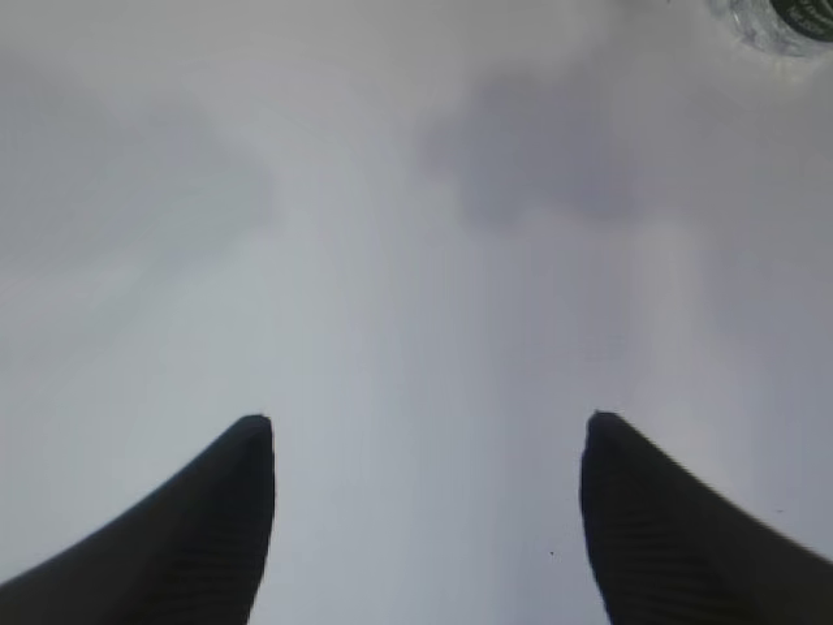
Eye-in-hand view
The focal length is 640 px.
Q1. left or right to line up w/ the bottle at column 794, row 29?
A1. Right

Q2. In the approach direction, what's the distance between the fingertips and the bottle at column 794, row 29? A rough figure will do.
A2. 17 centimetres

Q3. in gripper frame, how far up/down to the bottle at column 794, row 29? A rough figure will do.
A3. Up by 8 centimetres

